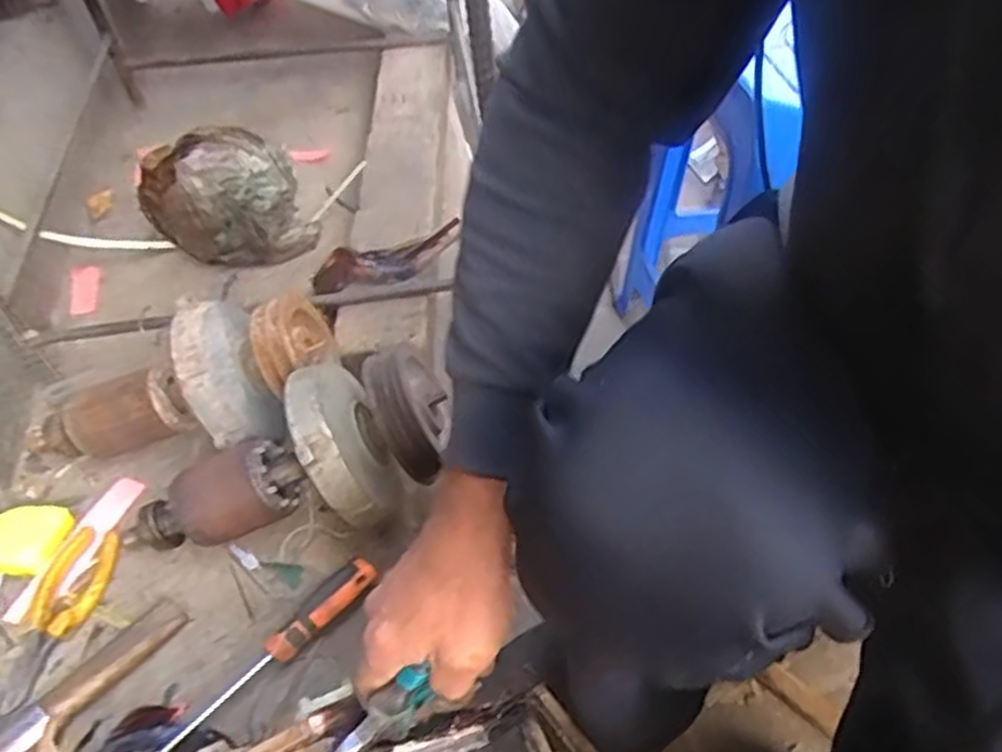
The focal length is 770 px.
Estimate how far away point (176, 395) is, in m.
0.677
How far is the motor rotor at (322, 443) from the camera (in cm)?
66.5
